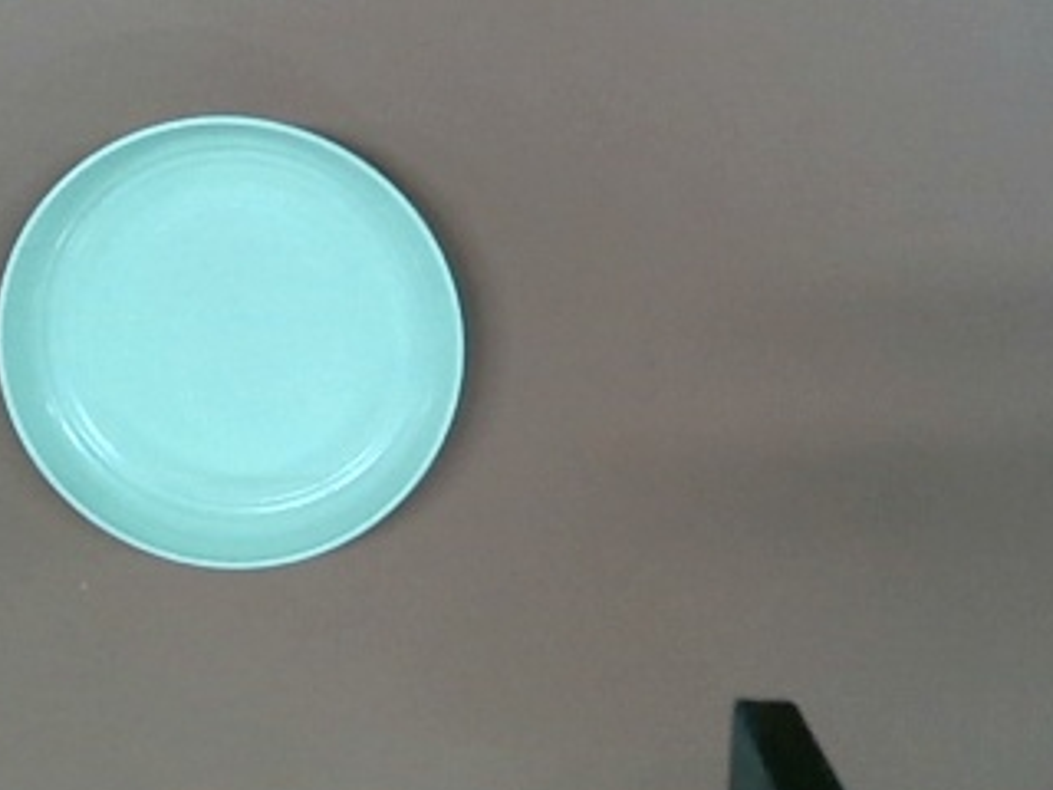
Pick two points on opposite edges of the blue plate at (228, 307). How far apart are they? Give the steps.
True size ≈ 19.9 cm
Opposite edges: (230, 116), (230, 567)
Size in pixels = 567 - 116 = 451 px
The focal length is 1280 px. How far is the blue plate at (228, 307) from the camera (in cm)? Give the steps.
Depth = focal length * true size / size in pixels = 1280 * 19.9 / 451 = 56.5 cm
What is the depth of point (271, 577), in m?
0.59
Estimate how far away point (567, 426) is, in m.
0.57
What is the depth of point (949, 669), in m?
0.59
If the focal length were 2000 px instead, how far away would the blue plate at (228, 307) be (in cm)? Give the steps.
Depth = focal length * true size / size in pixels = 2000 * 19.9 / 451 = 88.2 cm
